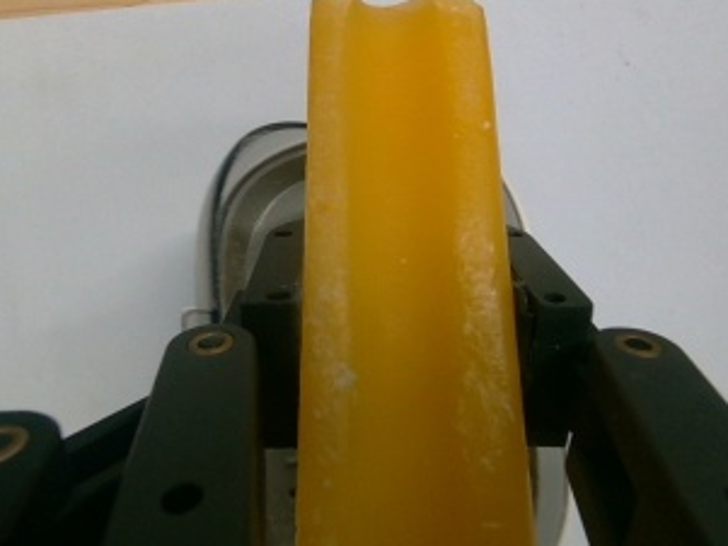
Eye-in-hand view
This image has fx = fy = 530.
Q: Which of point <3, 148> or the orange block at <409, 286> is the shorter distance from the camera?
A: orange block at <409, 286>
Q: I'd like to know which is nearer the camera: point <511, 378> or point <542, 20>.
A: point <511, 378>
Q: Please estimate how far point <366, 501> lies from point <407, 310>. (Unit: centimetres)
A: 2.6
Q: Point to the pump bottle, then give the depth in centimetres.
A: not in the image
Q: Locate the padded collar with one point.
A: padded collar not found
